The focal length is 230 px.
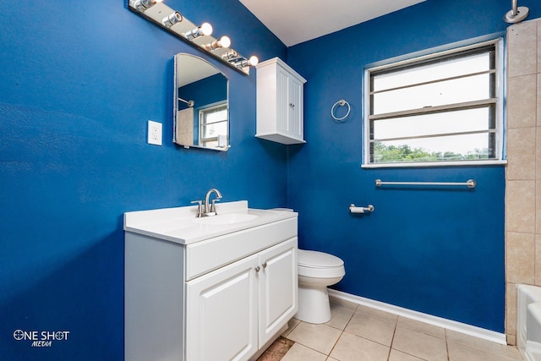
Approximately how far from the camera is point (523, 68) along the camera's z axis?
4.86 ft

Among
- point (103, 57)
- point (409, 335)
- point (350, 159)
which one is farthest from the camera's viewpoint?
point (350, 159)

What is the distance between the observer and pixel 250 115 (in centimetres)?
192

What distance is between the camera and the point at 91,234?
103 cm

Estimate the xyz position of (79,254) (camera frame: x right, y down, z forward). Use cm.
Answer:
(-82, 32, 100)

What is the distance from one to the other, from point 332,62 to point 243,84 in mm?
931

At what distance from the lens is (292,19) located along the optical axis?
200 cm

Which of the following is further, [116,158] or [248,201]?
[248,201]

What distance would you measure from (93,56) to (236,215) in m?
1.11

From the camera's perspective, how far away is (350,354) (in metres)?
1.41

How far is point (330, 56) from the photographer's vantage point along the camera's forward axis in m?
2.18

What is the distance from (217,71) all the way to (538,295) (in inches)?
95.3

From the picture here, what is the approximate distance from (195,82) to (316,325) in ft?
6.22

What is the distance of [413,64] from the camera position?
1.95 m

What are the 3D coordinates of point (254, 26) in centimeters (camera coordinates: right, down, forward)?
(-13, -132, 198)

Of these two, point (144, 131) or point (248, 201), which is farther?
point (248, 201)

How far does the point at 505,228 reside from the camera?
154 centimetres

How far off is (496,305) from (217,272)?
1.92 meters

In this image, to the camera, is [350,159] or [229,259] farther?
[350,159]

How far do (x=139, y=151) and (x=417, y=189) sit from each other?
195cm

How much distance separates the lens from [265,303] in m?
1.32

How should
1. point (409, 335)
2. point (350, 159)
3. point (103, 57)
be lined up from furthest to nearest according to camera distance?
point (350, 159)
point (409, 335)
point (103, 57)

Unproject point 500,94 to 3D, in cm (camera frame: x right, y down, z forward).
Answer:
(162, -60, 162)
